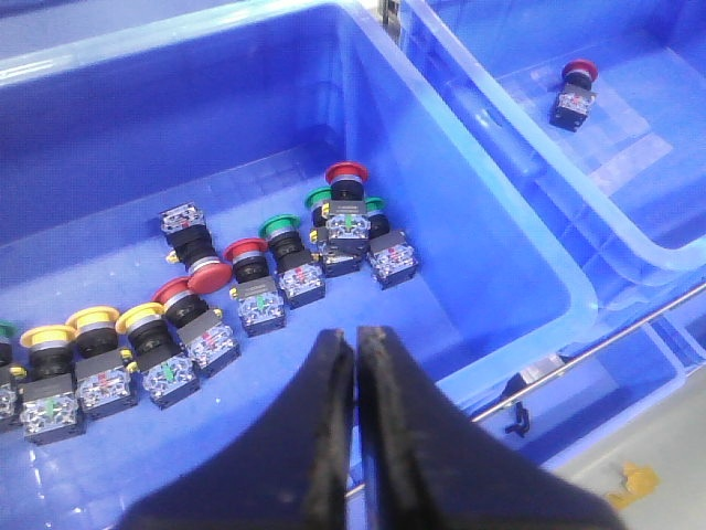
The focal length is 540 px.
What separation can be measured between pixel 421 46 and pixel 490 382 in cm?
28.2

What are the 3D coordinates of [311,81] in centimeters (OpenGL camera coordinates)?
(-3.8, 14.4, -49.0)

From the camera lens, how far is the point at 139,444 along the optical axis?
15.66 inches

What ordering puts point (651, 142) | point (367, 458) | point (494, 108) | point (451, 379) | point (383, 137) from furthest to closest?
point (651, 142) → point (383, 137) → point (494, 108) → point (451, 379) → point (367, 458)

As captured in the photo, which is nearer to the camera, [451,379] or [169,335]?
[451,379]

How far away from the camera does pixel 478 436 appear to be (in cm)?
8.0

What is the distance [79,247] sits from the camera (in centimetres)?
47.7

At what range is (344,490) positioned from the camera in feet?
0.339

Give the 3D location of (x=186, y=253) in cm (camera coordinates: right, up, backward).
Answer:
(-14.1, -1.1, -45.7)

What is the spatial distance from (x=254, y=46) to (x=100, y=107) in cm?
12.5

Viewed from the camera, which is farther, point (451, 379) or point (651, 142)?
point (651, 142)

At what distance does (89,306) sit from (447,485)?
0.449 m

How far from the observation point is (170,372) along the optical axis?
1.319ft

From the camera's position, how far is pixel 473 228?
381 millimetres

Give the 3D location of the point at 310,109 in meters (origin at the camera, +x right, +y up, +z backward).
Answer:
(-0.042, 0.126, -0.522)

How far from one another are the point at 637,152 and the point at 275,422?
624 mm

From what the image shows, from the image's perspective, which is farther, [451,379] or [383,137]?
[383,137]

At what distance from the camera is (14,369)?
0.391m

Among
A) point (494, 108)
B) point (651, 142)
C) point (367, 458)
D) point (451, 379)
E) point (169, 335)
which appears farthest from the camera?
point (651, 142)

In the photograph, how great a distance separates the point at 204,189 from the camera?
1.708 ft

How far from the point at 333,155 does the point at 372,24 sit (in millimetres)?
160

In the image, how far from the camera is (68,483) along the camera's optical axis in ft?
1.250

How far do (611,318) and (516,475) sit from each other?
409 millimetres
